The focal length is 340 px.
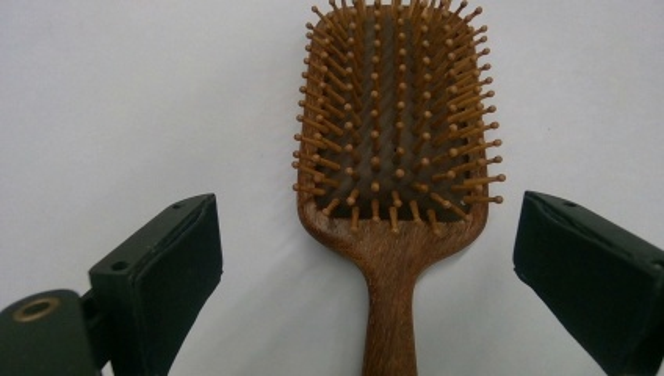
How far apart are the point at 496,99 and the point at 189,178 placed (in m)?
0.160

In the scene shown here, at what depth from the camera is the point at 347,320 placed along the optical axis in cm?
14.4

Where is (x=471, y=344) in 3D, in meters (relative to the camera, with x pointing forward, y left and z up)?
(0.138, -0.057, -0.064)

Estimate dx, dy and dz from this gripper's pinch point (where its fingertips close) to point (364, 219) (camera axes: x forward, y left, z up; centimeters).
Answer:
(2.6, -0.3, -0.5)

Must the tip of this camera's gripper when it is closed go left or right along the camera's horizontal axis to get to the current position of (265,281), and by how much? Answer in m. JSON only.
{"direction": "left", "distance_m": 0.039}

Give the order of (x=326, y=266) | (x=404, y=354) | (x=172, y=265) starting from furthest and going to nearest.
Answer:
(x=326, y=266) → (x=404, y=354) → (x=172, y=265)

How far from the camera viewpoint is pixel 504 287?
0.144m

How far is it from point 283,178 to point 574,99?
152mm

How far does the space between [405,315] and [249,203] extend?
0.284 feet

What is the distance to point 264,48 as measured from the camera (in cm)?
19.3

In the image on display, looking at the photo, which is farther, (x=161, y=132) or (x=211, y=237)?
(x=161, y=132)

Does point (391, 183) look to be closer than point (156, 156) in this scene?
Yes

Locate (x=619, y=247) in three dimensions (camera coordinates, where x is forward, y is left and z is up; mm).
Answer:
(65, -55, -11)

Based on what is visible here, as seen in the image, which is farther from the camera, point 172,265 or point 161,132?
point 161,132

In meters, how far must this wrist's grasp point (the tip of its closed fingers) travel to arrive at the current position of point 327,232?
0.031

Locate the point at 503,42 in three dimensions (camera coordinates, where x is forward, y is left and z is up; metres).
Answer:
(0.185, -0.094, 0.080)

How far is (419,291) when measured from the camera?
5.75 inches

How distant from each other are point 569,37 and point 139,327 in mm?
231

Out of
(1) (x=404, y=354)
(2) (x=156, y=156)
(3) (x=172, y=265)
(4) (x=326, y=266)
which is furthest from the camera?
(2) (x=156, y=156)

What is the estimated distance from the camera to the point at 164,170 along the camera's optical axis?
17.2cm

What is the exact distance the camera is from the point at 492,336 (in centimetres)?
13.8

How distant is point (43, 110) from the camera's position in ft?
0.613

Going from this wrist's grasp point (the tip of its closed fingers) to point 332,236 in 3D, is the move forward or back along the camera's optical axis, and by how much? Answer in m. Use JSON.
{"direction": "forward", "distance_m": 0.026}

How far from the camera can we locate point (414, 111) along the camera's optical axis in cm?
14.6

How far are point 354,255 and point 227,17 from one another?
0.161 metres

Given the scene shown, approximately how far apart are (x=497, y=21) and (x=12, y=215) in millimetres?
274

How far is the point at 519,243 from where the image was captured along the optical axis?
0.093 meters
